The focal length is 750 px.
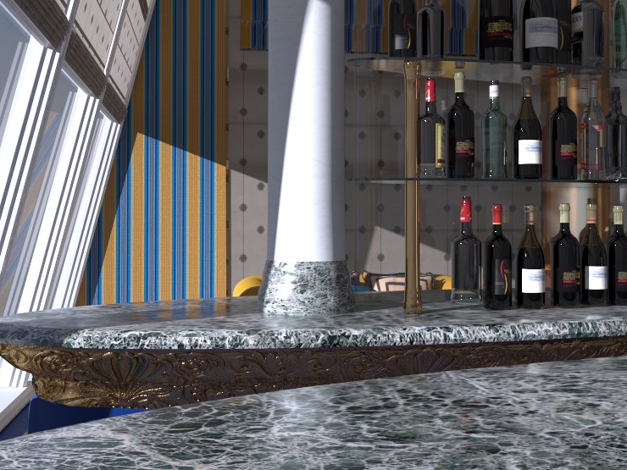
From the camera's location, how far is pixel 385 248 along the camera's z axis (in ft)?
5.84

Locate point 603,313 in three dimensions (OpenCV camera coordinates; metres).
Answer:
(0.64, 0.17, 1.70)

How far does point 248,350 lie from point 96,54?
3.98 metres

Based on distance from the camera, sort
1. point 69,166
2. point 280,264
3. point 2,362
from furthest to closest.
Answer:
point 2,362, point 69,166, point 280,264

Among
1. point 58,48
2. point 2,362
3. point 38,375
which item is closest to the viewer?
point 38,375

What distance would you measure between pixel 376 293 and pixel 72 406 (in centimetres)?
72

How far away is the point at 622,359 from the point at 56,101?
24929mm

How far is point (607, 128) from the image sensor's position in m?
3.24

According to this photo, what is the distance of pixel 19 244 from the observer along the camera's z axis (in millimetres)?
23447

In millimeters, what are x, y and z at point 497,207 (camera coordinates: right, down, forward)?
(429, -66, 1765)

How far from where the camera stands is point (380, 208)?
5.83 ft

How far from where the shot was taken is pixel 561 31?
5.77 ft

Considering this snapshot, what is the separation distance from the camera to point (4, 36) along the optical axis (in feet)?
76.0

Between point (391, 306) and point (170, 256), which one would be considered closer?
point (391, 306)

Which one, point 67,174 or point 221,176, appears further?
point 221,176

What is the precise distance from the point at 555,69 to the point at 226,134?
5.58 metres

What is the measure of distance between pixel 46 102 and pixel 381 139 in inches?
103

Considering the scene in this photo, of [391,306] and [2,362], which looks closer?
[391,306]

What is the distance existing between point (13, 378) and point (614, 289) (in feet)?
14.9

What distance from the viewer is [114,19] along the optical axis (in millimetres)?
5239

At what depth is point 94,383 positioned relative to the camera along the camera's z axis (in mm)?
1474

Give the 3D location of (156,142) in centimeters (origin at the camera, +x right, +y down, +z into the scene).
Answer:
(-145, -85, 689)

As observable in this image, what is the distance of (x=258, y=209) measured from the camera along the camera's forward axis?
707 cm
